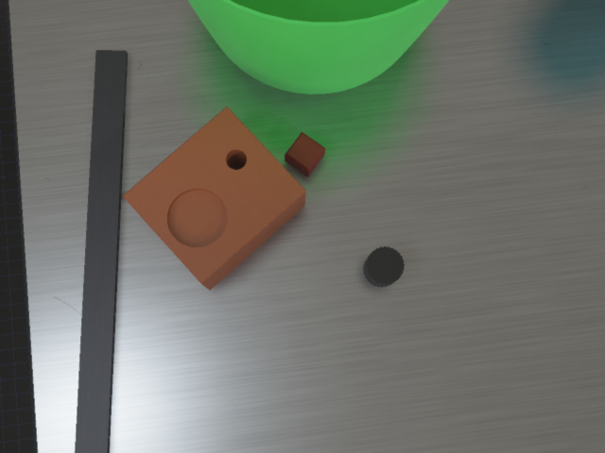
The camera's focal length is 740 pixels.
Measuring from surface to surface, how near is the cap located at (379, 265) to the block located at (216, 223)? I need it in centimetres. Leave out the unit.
5
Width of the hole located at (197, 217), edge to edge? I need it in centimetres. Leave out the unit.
3
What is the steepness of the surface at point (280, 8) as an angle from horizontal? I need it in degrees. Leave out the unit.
0
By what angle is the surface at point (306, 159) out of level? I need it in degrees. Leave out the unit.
1
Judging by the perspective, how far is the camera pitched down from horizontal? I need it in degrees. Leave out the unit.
80
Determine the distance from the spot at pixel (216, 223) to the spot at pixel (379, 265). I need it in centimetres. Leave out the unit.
10
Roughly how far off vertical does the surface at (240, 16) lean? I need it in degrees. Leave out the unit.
5
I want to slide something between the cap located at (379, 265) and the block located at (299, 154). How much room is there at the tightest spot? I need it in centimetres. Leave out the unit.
6
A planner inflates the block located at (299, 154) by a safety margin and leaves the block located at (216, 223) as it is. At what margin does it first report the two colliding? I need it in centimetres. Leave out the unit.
1
